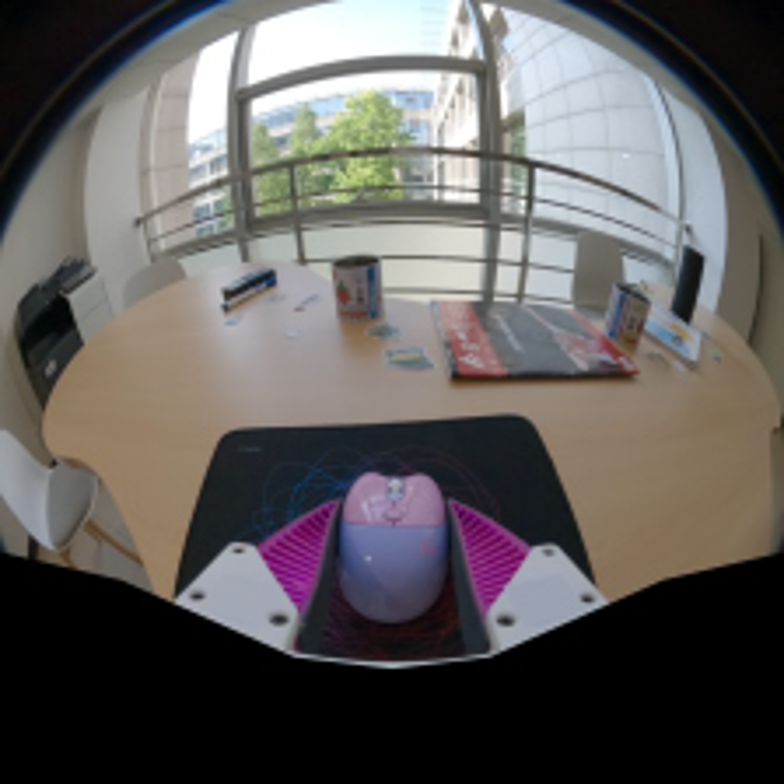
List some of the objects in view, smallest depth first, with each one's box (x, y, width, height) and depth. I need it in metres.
- black mouse pad: [175, 416, 417, 246]; 0.226 m
- printed cylindrical tin: [606, 284, 45, 59]; 0.353 m
- small paper card: [385, 346, 49, 25]; 0.358 m
- red and black magazine: [430, 301, 207, 77]; 0.384 m
- printed cylindrical tin: [332, 256, 50, 66]; 0.407 m
- small paper card: [364, 322, 35, 18]; 0.414 m
- white chair: [122, 259, 64, 49]; 1.006 m
- white chair: [570, 231, 53, 81]; 1.090 m

